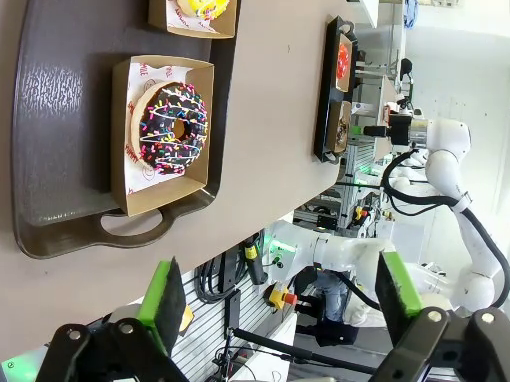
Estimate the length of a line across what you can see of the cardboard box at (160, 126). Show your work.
Physical size ≈ 15.1 cm
Edges: (156, 207), (164, 56)
Size in the image = √((164 - 156)² + (207 - 56)²) = 151 px
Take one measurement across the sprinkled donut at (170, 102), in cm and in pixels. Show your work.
Physical size ≈ 9.2 cm
Edges: (169, 82), (169, 173)
Size in the image = 173 - 82 = 91 px
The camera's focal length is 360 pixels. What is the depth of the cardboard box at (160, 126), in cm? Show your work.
Depth = focal length · physical size / size in the image = 360 · 15.1 / 151 = 36.0 cm
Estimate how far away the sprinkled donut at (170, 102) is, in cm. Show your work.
Depth = focal length · physical size / size in the image = 360 · 9.2 / 91 = 36.4 cm
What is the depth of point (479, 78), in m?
4.159
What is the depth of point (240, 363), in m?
0.953
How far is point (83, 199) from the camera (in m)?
0.295
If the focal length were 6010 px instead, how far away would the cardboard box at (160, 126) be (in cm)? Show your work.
Depth = focal length · physical size / size in the image = 6010 · 15.1 / 151 = 601.0 cm
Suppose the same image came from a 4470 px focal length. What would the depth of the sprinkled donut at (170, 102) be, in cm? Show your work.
Depth = focal length · physical size / size in the image = 4470 · 9.2 / 91 = 451.9 cm
